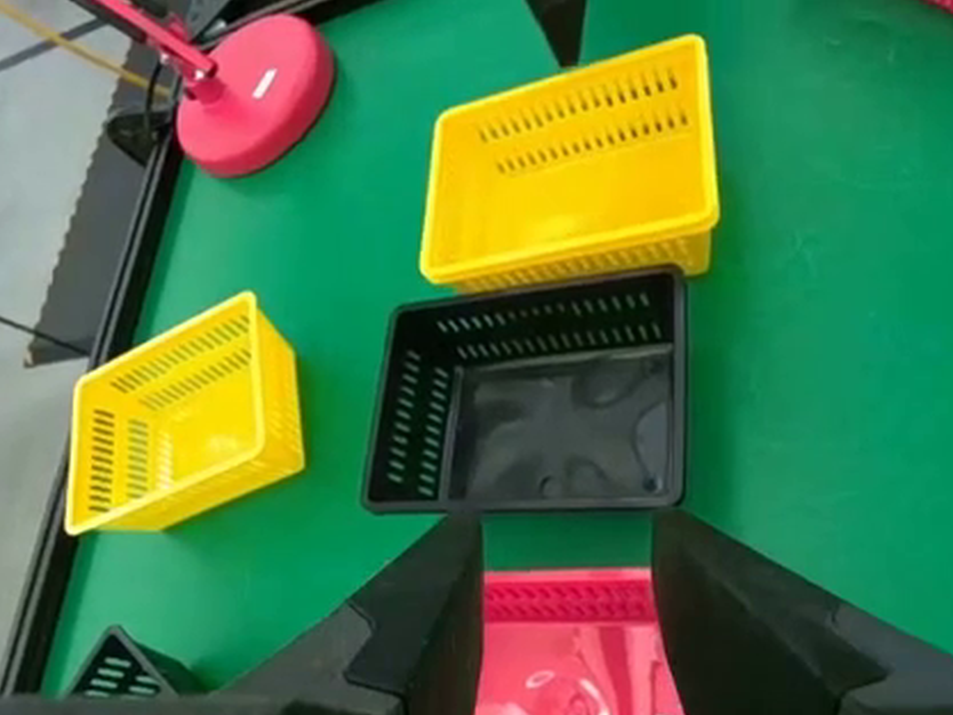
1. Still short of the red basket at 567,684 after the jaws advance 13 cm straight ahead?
Yes.
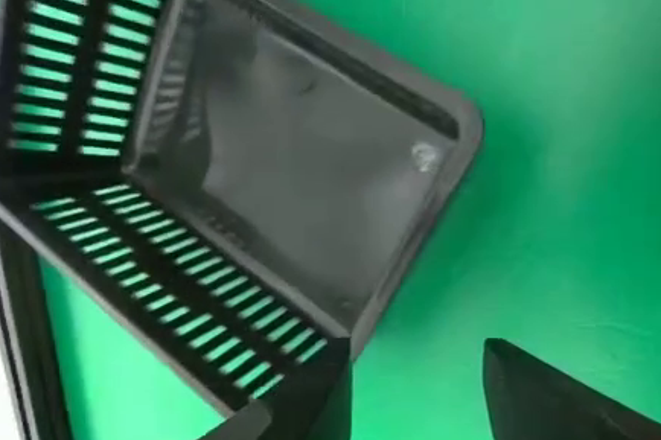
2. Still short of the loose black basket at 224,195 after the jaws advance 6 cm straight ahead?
Yes.
